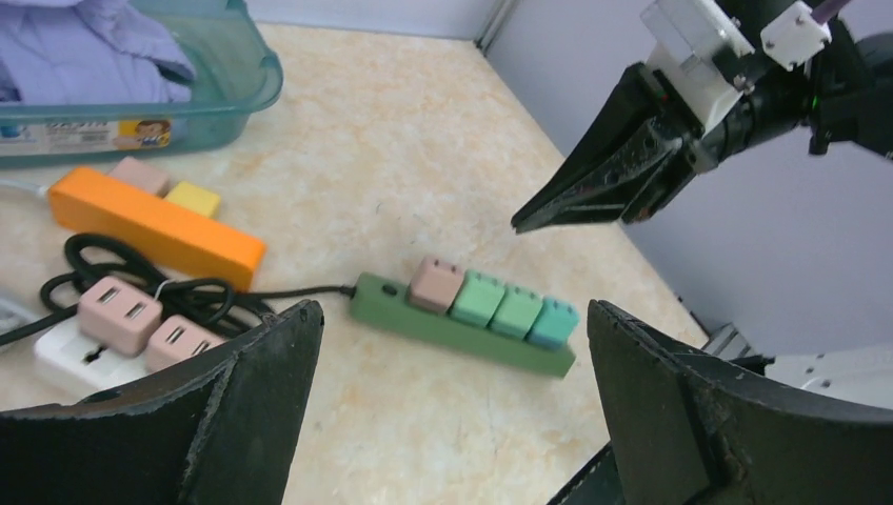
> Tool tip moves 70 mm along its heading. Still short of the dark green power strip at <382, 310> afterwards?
yes
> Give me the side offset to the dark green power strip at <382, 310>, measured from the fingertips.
Approximately 0.067 m to the left.
